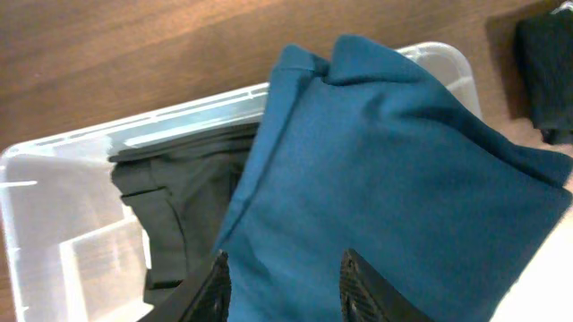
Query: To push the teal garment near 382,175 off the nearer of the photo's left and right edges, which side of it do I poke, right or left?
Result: left
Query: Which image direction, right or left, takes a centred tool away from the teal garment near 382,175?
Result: left
